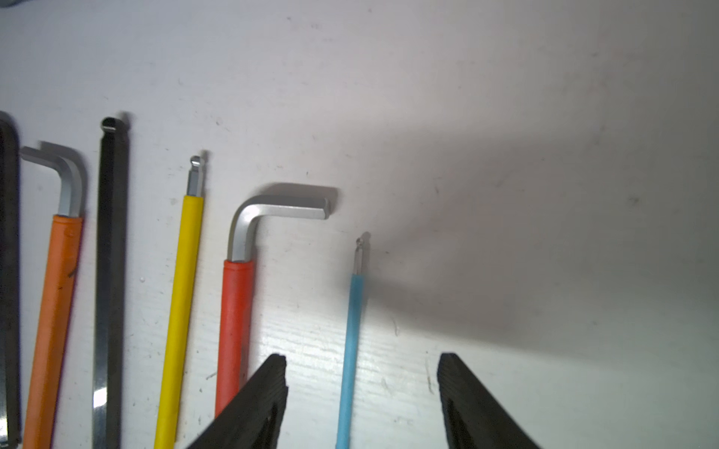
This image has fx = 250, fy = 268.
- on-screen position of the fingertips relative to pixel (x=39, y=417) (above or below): above
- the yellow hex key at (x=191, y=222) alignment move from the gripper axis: 9.2 cm left, then 2.8 cm up
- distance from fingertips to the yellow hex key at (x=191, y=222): 11.2 cm
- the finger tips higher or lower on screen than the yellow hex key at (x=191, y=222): lower
